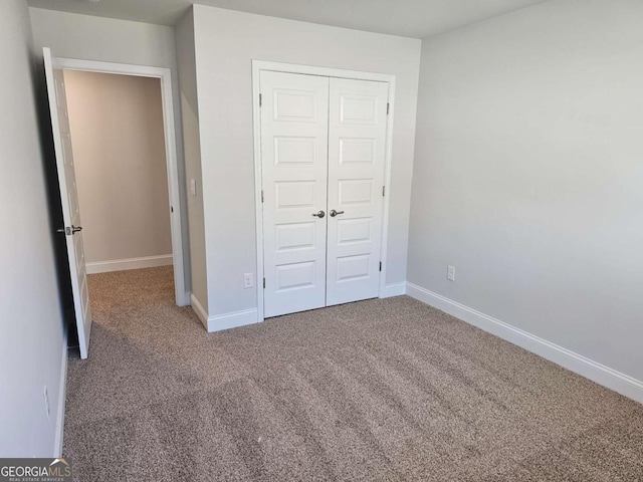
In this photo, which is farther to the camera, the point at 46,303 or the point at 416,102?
the point at 416,102

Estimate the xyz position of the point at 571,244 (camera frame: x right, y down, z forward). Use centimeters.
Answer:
(167, 2, 273)

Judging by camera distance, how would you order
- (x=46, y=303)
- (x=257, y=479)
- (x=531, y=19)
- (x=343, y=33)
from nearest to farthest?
1. (x=257, y=479)
2. (x=46, y=303)
3. (x=531, y=19)
4. (x=343, y=33)

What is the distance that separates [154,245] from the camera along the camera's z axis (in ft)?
16.7

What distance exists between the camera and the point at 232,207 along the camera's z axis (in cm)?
324

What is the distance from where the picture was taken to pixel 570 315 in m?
2.79

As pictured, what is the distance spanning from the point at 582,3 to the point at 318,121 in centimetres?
193

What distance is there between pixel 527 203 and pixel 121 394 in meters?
3.01

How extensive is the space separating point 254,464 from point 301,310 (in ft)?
6.14

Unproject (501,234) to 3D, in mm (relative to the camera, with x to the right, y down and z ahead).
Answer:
(1409, -51, 3193)

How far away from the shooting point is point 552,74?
2729 millimetres

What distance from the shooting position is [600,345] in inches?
104

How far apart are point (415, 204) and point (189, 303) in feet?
7.77

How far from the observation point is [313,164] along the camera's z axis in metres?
3.52

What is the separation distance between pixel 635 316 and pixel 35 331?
3.18 m

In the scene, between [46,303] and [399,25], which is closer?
[46,303]

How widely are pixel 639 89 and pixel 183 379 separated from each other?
3.22 meters

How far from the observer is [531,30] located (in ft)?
9.20

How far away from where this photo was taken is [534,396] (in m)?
2.49

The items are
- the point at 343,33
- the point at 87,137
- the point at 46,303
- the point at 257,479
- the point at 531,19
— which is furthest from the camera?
the point at 87,137

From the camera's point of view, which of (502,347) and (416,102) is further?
(416,102)

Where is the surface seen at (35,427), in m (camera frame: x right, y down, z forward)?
(-1.07, 0.69, 1.52)

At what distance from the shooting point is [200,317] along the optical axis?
11.6ft
